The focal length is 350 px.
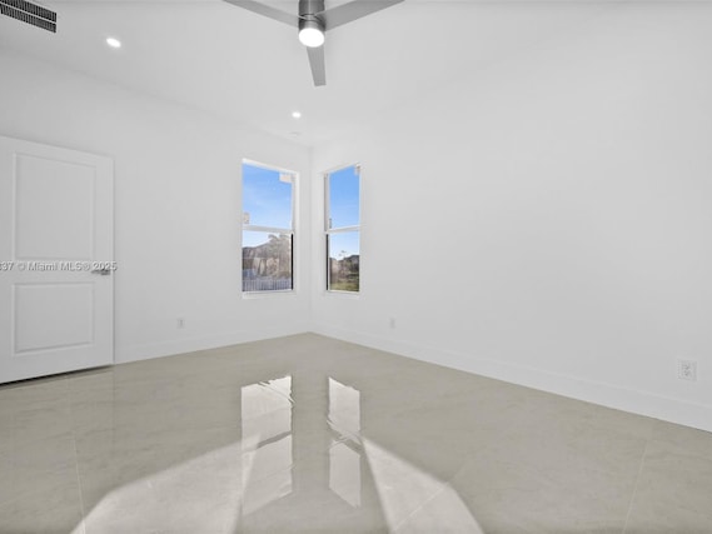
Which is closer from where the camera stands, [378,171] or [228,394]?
[228,394]

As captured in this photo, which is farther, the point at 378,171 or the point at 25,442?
the point at 378,171

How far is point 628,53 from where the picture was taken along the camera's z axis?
2386 mm

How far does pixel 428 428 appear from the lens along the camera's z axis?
6.91 ft

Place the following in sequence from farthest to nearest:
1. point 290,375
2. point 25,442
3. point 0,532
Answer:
point 290,375, point 25,442, point 0,532

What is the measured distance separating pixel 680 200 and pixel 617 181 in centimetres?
37

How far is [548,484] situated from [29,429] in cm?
285

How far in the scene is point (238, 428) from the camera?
2100 millimetres

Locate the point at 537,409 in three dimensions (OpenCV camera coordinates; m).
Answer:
(1.25, 0.98, 2.41)

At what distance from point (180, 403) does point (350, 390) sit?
4.04 feet

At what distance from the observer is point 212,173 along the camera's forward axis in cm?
419

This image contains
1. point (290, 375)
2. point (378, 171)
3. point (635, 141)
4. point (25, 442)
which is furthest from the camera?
point (378, 171)

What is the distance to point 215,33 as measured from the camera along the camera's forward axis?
8.96 ft

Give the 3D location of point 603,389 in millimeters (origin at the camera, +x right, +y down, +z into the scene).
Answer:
(1756, 870, 2482)

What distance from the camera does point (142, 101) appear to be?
3669 mm

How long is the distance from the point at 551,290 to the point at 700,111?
141 centimetres

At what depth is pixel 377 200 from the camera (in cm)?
420

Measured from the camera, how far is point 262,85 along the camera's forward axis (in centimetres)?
351

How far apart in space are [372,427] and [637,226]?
7.22 feet

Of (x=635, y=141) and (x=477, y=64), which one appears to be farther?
(x=477, y=64)

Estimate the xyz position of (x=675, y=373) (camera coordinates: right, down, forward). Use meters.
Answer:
(2.02, 0.68, 2.22)

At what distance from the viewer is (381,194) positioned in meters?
4.15

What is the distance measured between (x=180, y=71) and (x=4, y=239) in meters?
2.07
